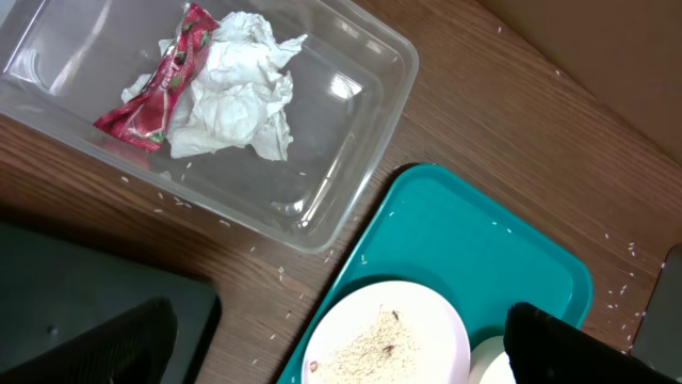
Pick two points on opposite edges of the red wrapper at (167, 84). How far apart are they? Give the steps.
Physical size ~ 12.9 cm
Edge pixels: (122, 140), (217, 24)
Apparent size = sqrt((217 - 122)**2 + (140 - 24)**2) = 150 px
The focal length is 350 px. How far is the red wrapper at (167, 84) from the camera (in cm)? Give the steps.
Depth = focal length * physical size / apparent size = 350 * 12.9 / 150 = 30.1 cm
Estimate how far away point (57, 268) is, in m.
0.307
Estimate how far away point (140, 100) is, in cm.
28.2
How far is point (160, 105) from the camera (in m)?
0.283
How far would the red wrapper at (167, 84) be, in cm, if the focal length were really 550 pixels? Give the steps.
Depth = focal length * physical size / apparent size = 550 * 12.9 / 150 = 47.3 cm
